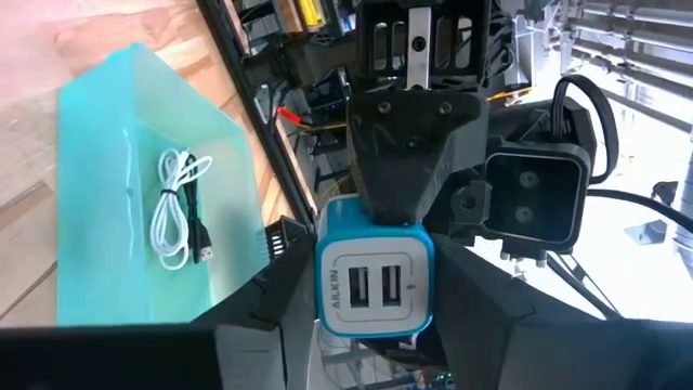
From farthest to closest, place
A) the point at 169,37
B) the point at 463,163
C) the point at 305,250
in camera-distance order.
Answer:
the point at 169,37 > the point at 463,163 > the point at 305,250

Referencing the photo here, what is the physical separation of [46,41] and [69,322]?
20.1cm

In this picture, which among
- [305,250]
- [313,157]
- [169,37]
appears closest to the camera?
[305,250]

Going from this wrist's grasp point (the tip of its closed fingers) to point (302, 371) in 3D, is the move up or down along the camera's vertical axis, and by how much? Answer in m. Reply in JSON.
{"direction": "down", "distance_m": 0.022}

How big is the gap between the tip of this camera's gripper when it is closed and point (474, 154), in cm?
6.6

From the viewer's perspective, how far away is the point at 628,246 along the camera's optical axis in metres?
2.704

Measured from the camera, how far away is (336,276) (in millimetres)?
92

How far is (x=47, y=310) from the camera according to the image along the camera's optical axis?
0.209m

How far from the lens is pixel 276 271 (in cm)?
7.9

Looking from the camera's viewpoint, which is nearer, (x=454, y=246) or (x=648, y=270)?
(x=454, y=246)

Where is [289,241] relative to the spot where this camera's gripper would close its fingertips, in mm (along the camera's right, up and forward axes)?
(-95, -57, 435)

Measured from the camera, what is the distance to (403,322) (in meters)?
0.095

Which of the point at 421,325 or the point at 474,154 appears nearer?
the point at 421,325

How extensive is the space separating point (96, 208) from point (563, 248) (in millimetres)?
268

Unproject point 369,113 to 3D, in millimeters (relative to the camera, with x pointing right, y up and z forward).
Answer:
(10, 32, 145)

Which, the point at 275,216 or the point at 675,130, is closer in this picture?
the point at 275,216

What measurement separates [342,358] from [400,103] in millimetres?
3541

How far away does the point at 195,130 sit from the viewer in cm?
37.1

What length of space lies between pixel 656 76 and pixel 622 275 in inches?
61.55

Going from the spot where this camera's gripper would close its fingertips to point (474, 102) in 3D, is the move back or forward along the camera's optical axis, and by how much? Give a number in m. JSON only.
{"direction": "forward", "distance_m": 0.029}

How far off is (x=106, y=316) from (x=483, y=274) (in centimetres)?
21.8

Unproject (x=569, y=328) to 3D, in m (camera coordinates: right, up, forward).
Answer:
(0.030, -0.018, 0.047)

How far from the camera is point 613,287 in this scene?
2777 millimetres

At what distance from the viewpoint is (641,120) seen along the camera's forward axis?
2821 mm

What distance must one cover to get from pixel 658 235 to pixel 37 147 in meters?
3.333

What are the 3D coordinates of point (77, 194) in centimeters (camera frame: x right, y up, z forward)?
(-17.5, -0.2, 23.0)

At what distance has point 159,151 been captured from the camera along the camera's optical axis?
0.347 metres
